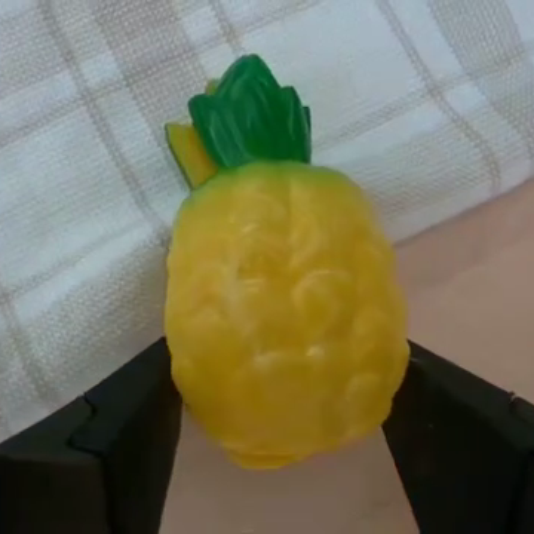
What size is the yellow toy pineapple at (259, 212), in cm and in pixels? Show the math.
Actual size ~ 7.5 cm
Edges: (227, 71), (314, 451)
Size in the image = sqrt((314 - 227)**2 + (451 - 71)**2) = 390 px
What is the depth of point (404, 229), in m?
0.122
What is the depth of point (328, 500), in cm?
11.6
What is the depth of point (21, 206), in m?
0.116
